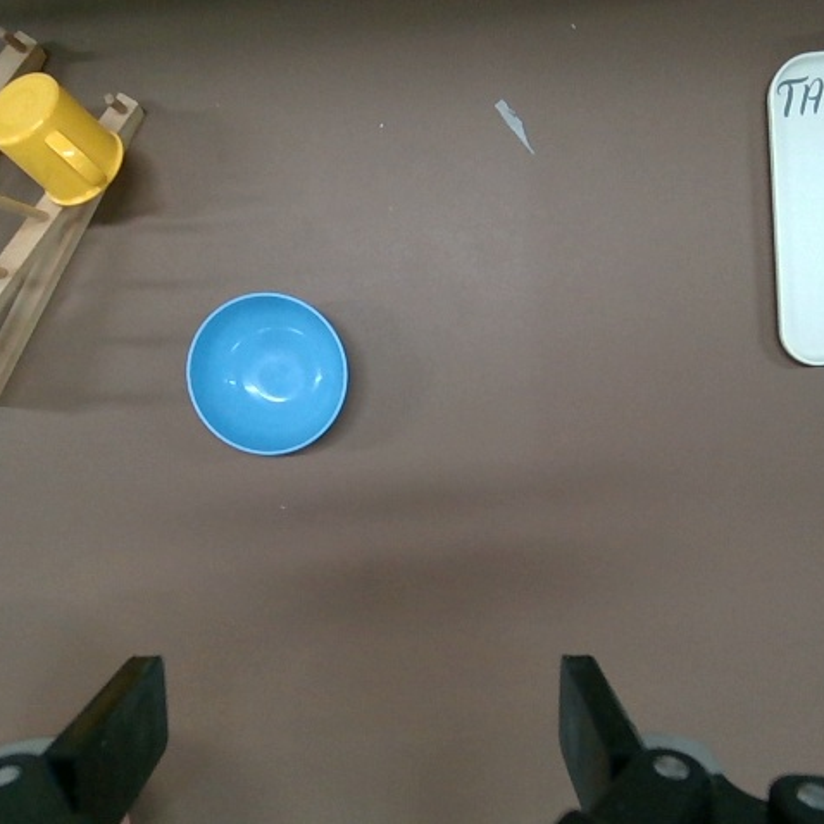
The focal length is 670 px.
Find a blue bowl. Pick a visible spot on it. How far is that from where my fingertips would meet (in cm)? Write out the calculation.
Where the fingertips would meet: at (365, 670), depth ≈ 16.4 cm
Blue bowl: at (266, 357), depth ≈ 59.2 cm
Ahead = object depth − fingertip depth = 59.2 − 16.4 = 42.8 cm
Right of the fingertips ≈ -11.4 cm
Down from the fingertips ≈ -11.6 cm
Distance = √(ahead² + right² + down²) = √(42.8² + (-11.4)² + (-11.6)²) = 45.8 cm
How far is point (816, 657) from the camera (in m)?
0.612
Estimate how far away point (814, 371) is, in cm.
58.9
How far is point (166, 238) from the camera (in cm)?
59.3
